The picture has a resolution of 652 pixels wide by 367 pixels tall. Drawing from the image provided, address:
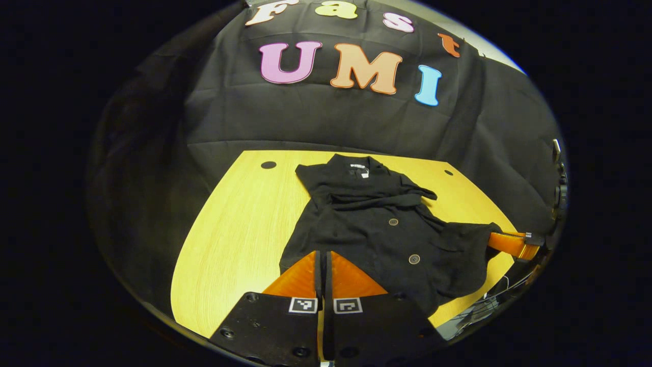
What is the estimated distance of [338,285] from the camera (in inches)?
3.46

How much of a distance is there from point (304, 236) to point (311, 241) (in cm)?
1.7

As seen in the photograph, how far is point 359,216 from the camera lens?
305mm

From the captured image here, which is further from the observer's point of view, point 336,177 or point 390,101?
point 390,101

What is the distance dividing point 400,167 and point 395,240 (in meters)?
0.393

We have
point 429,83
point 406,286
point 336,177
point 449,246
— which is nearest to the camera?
point 406,286

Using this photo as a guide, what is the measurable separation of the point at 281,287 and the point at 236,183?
365mm

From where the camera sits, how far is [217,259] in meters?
0.186

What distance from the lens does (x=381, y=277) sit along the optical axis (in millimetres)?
192

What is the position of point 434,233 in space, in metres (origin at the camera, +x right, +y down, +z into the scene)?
(0.217, 0.109, 0.257)

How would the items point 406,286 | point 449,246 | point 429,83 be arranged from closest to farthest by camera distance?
1. point 406,286
2. point 449,246
3. point 429,83

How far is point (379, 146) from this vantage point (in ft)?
2.631

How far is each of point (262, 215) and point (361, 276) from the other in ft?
0.801

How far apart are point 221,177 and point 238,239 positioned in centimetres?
71.6

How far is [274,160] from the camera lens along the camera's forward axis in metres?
0.518

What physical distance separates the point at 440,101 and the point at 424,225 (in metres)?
0.782

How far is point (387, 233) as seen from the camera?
10.48 inches

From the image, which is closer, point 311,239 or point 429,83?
point 311,239

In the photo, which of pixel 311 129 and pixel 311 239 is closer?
pixel 311 239

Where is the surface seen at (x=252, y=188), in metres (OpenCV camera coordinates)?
(-0.179, 0.009, 0.364)

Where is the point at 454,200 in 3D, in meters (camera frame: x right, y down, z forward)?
(0.407, 0.054, 0.394)

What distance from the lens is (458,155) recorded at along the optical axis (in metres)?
0.701

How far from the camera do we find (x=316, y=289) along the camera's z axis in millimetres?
83
